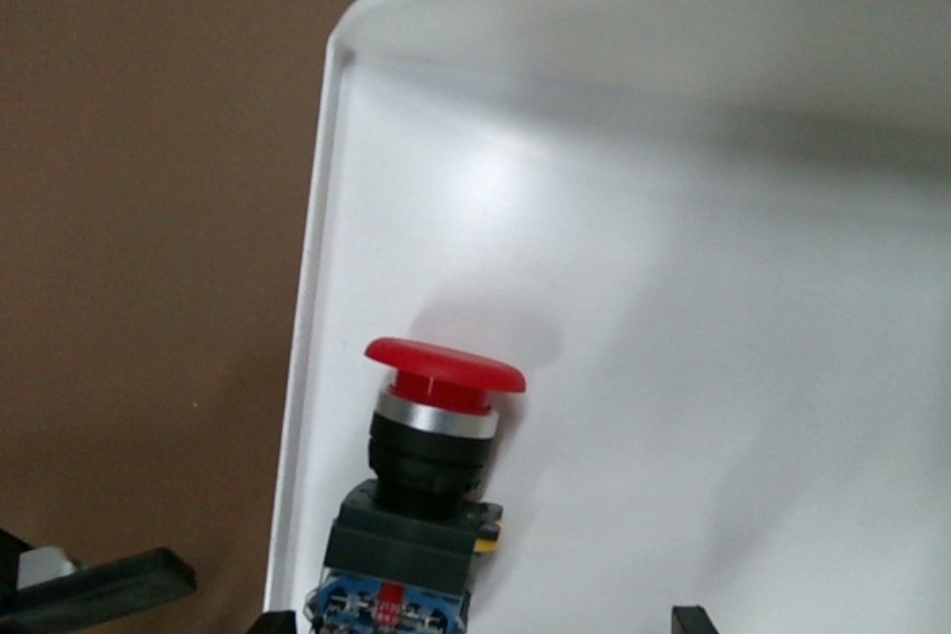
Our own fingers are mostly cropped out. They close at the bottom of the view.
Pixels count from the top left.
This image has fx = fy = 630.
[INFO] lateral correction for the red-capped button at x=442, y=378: Left.
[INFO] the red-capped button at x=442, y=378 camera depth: 186 mm.
